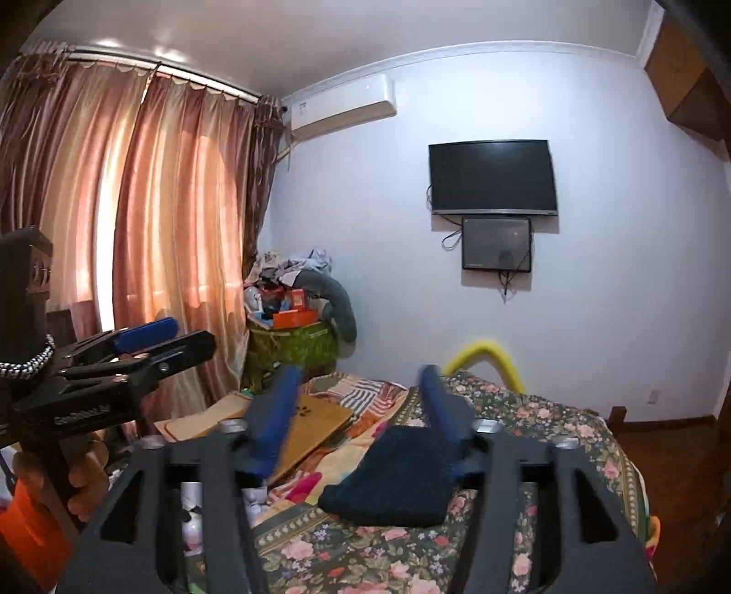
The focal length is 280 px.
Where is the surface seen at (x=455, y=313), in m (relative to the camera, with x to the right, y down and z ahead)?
(0.586, 0.057, 1.608)

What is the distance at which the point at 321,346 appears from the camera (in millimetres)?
1831

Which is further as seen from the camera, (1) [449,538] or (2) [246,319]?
(2) [246,319]

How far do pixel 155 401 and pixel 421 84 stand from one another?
8.524 feet

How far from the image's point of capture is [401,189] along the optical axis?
5.481 ft

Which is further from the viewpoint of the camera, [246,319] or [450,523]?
[246,319]

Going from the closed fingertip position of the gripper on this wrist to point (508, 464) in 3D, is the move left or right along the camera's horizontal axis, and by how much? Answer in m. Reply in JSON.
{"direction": "right", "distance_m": 0.044}

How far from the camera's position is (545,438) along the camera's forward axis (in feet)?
1.876

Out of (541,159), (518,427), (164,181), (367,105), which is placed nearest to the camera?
(518,427)

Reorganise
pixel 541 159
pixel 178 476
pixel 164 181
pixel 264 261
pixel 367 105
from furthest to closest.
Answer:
pixel 264 261 > pixel 367 105 > pixel 164 181 > pixel 541 159 > pixel 178 476

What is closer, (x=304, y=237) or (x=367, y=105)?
(x=367, y=105)

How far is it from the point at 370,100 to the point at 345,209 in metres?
0.802

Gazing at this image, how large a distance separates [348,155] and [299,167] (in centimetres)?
47.6

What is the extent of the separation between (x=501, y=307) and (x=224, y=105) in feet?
8.053

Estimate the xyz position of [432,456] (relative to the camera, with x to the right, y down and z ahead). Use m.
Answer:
(0.168, 0.341, 0.550)

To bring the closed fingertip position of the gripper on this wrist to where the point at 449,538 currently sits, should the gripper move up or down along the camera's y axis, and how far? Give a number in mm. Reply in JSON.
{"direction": "down", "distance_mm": 356}

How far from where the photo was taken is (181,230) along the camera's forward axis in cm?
150.7

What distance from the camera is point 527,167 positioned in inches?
47.59

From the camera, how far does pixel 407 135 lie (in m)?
1.588

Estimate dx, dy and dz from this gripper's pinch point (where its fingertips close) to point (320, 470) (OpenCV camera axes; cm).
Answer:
(-9.1, 36.5, 46.3)

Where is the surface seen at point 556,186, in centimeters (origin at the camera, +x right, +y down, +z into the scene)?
(112.1, -66.0, 118.9)

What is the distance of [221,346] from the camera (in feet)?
5.426

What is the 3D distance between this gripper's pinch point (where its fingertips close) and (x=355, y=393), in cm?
110.6

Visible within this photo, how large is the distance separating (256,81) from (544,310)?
2.632 meters

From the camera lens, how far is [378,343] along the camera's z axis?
1886mm

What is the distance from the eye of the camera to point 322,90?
180.0 centimetres

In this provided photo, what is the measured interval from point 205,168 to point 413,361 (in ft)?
6.414
